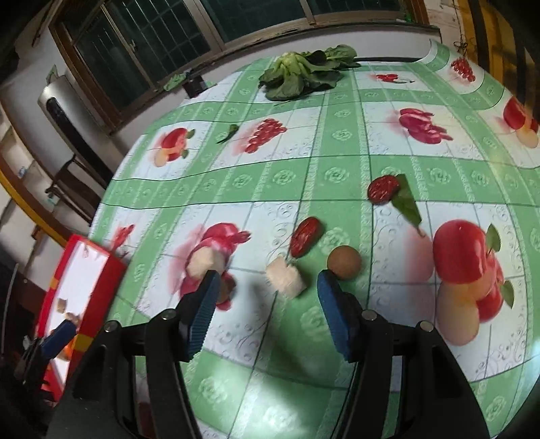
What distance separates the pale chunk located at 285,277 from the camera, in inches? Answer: Looks like 4.5in.
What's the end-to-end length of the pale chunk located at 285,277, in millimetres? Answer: Probably 26mm.
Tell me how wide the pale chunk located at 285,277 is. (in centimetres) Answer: I'd say 1.8cm.
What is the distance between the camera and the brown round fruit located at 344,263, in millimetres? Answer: Roughly 113mm.
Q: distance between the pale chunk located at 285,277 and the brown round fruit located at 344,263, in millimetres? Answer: Around 35mm, point to point.
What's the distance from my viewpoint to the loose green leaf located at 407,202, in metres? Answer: Roughly 0.131m.
